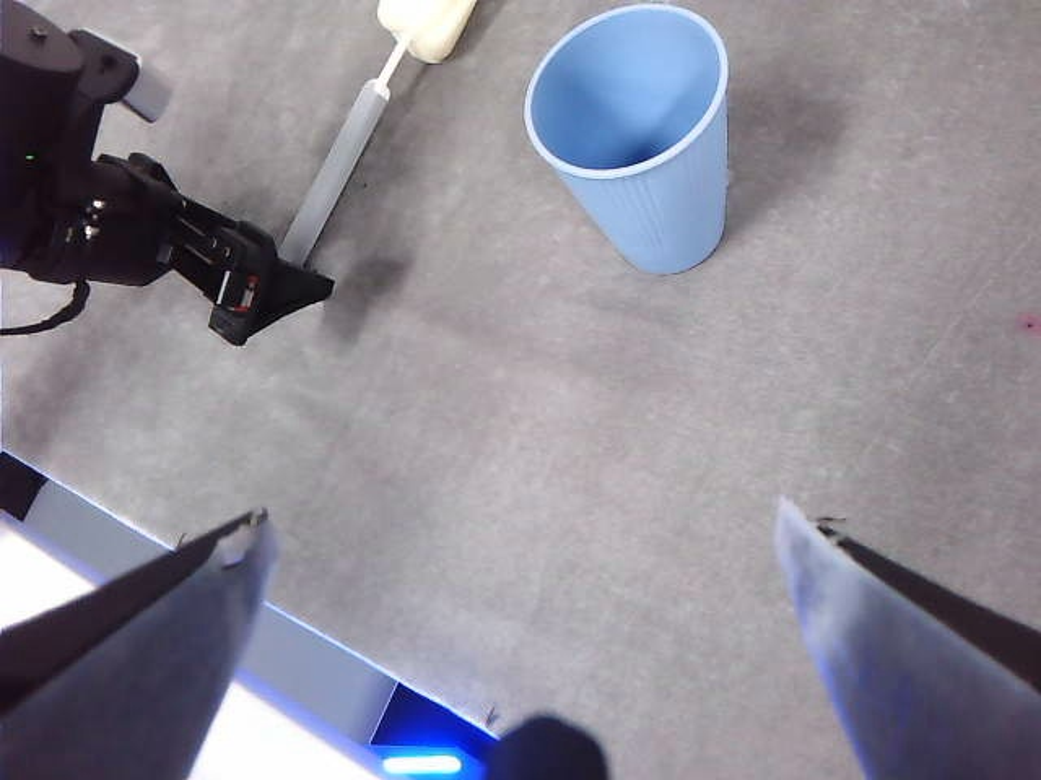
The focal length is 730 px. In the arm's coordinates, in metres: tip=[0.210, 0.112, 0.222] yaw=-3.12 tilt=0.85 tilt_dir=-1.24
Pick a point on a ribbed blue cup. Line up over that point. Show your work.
Ribbed blue cup: at (627, 96)
Going straight down, the gripper lands at: (687, 643)
Error right in the image: about 0.000 m
Error up in the image: about 0.237 m
Image right, in the arm's axes = (cos(yaw), sin(yaw)) = (cos(-3.12), sin(-3.12)) = (-1.000, -0.022)
Image up, in the arm's axes = (-sin(yaw), cos(yaw)) = (0.022, -1.000)
Move = error right * image right + error up * image up = 0.000 * (-1.000, -0.022) + 0.237 * (0.022, -1.000) = (0.005, -0.237) m
New position = tip + move = (0.210, 0.112) + (0.005, -0.237) = (0.215, -0.125) m
Length of the move = sqrt(0.005^2 + (-0.237)^2) = 0.237 m
Lined up to begin with (within 0.02 m)? 0.237 >= 0.02, so no
